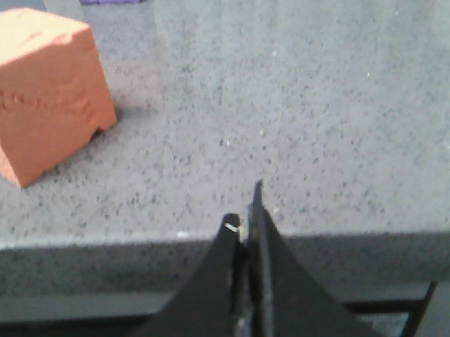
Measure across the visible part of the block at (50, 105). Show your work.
True size: about 8.1 cm
Edge pixels: (50, 14), (50, 168)
Apparent size = 168 - 14 = 154 px
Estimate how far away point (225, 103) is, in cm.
24.8
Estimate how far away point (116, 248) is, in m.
0.169
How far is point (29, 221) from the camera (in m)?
0.179
